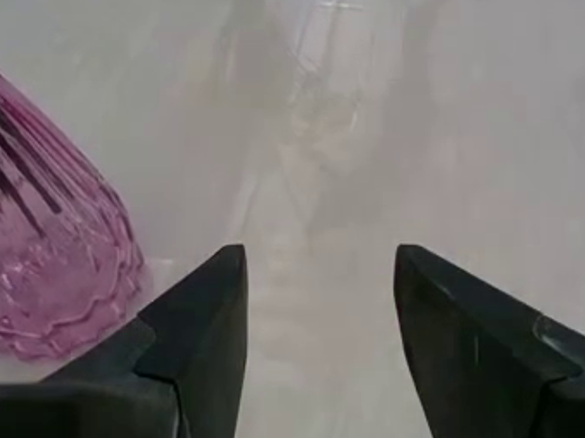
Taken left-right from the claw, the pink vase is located 0.085 metres left.
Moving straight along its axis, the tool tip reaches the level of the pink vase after 0.054 metres.
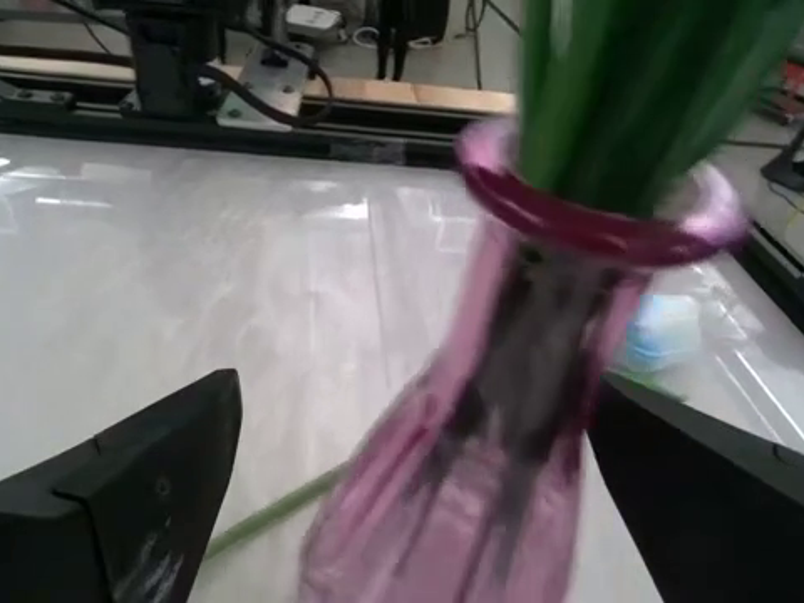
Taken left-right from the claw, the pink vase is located 0.003 metres right.
